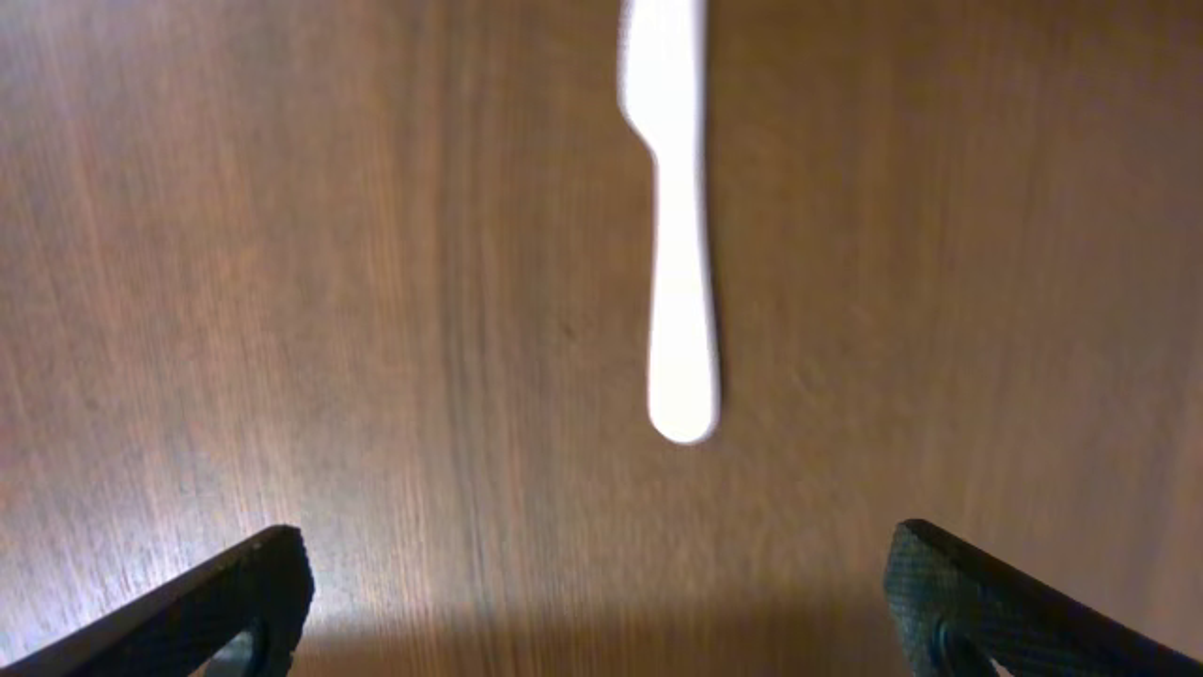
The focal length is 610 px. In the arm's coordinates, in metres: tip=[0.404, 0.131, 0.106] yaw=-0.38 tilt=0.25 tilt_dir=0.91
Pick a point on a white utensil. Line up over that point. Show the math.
White utensil: pixel (681, 299)
Spot straight below the gripper: (578, 366)
Gap right in the image: about 0.034 m
Gap up in the image: about 0.022 m
Image right, in the arm's axes = (cos(yaw), sin(yaw)) = (cos(-0.38), sin(-0.38)) = (0.929, -0.371)
Image up, in the arm's axes = (-sin(yaw), cos(yaw)) = (0.371, 0.929)
Move = gap right * image right + gap up * image up = 0.034 * (0.929, -0.371) + 0.022 * (0.371, 0.929) = (0.040, 0.008) m
Goal = tip + move = (0.404, 0.131) + (0.040, 0.008) = (0.444, 0.139) m
Distance to move = sqrt(0.040^2 + 0.008^2) = 0.041 m
Lined up before the move (within 0.02 m)? 0.041 >= 0.02, so no
